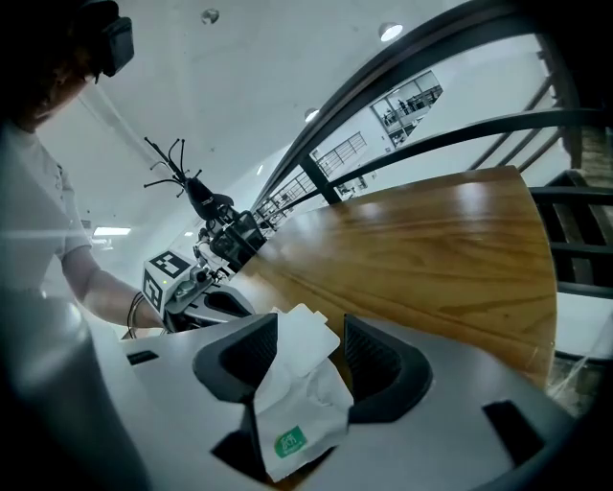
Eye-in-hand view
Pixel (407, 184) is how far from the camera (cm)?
Depth: 29.3 centimetres.
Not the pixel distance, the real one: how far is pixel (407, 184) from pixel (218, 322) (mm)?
approx 457 millimetres
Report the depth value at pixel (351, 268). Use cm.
It's roughly 23.0 centimetres from the lens.
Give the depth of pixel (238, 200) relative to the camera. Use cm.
Roughly 459.3 centimetres.
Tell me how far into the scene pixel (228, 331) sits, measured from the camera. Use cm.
6.1 centimetres.
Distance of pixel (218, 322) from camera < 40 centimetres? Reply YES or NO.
YES
